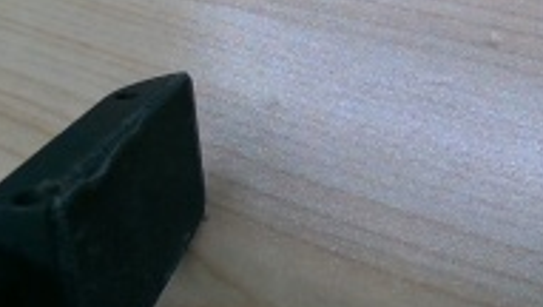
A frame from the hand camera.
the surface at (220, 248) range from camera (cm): 10.4
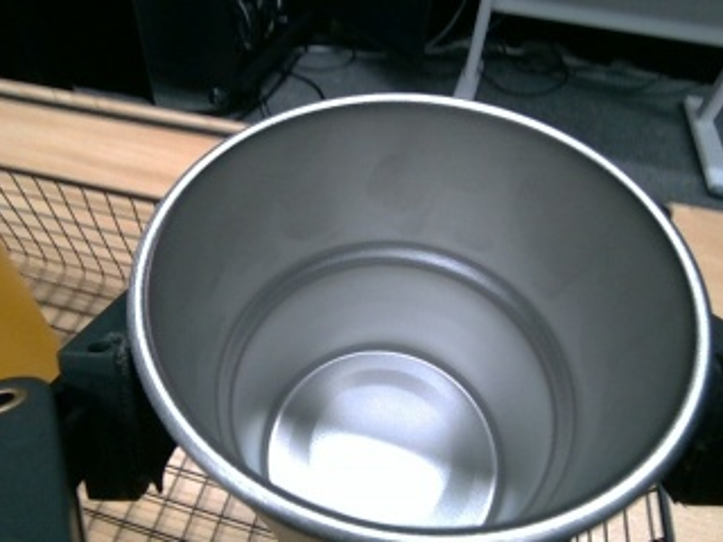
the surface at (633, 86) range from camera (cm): 165.2
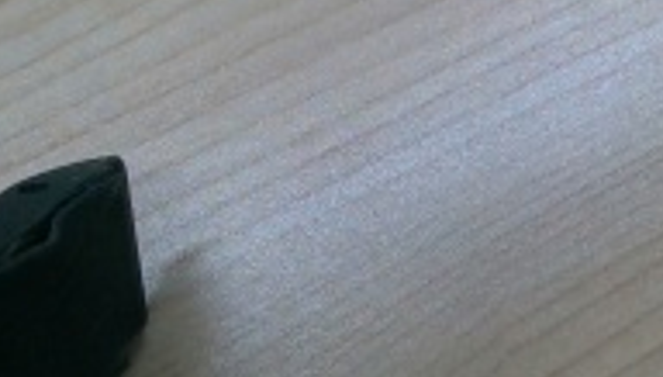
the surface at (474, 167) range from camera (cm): 10.4
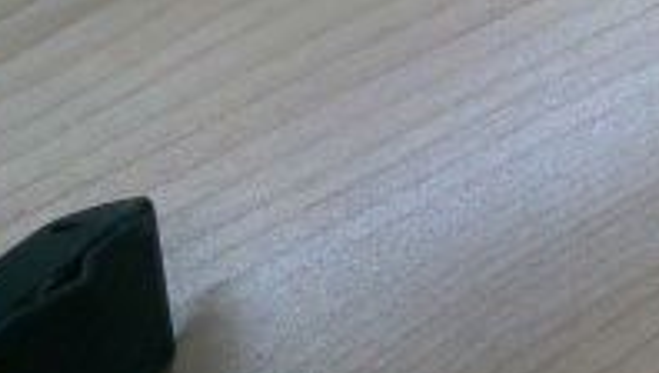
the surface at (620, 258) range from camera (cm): 9.7
